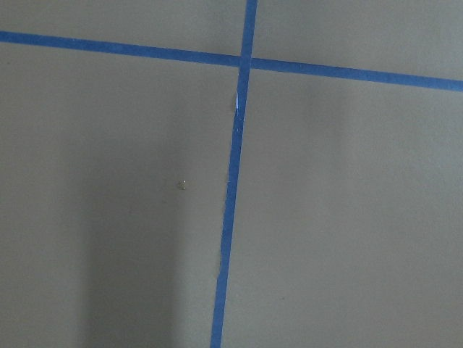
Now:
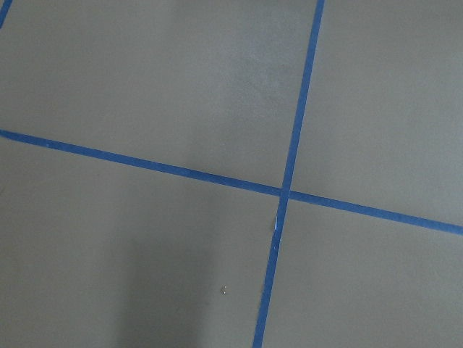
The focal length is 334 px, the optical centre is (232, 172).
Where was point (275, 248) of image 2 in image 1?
[239, 130]
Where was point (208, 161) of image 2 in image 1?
[144, 31]
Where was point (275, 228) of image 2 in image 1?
[237, 107]
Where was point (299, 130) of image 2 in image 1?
out of view
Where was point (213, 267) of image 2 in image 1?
[167, 161]
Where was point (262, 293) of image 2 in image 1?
[227, 183]
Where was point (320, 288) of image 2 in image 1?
[295, 170]
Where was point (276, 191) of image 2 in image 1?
[235, 60]
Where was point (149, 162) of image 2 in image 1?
[69, 40]
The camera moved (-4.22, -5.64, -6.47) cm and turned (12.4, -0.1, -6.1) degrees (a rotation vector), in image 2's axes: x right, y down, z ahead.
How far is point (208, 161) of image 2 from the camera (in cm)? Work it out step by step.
In image 1: (144, 31)
Lens distortion: small
Corrected for the turn = (144, 31) rotated by (-12.4, 0.1, 6.1) degrees = (161, 102)
Disparity in y = 102 - 161 = -59 px
Pixels from centre = 102 - 172 = -70 px
Depth = (focal length * move down - pixels from centre * move ahead) / disparity = (334 * (-5.64) - (-70) * (-6.47)) / (-59) = (-1883.76 - 452.9) / (-59) = -2336.66 / (-59) = 39.6 cm
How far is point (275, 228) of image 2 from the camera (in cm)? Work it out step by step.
In image 1: (237, 107)
Lens distortion: small
Corrected for the turn = (237, 107) rotated by (-12.4, 0.1, 6.1) degrees = (240, 181)
Disparity in y = 181 - 228 = -47 px
Pixels from centre = 181 - 172 = 9 px
Depth = (focal length * move down - pixels from centre * move ahead) / disparity = (334 * (-5.64) - 9 * (-6.47)) / (-47) = (-1883.76 - (-58.23)) / (-47) = -1825.53 / (-47) = 38.8 cm
